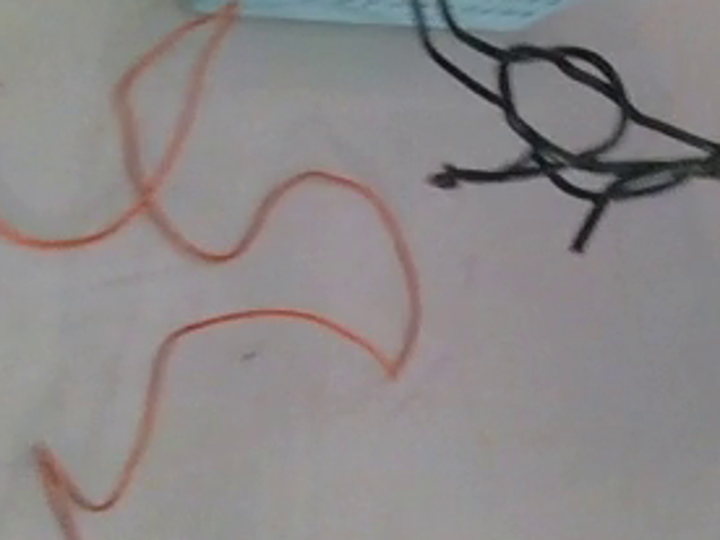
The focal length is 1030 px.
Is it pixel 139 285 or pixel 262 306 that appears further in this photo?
pixel 262 306

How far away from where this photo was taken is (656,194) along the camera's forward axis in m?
0.54

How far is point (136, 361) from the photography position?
1.049 ft

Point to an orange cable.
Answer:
(270, 314)

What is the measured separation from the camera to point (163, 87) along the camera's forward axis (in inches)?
14.04

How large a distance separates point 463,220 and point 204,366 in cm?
14.6

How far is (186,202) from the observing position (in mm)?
348

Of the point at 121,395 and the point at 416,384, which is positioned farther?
the point at 416,384

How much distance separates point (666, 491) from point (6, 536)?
1.000 feet

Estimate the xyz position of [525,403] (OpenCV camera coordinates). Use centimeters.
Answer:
(7.0, 5.6, 42.6)

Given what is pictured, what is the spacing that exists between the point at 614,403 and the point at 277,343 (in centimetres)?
18.5

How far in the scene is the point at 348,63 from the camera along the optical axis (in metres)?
0.42

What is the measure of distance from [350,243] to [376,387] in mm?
55

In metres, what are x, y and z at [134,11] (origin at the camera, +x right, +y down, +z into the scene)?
(-0.076, -0.088, 0.358)

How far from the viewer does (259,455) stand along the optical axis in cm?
33.7

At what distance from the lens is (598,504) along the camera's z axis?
436 millimetres

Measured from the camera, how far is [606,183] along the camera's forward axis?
0.51m

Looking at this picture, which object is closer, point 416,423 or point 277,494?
point 277,494
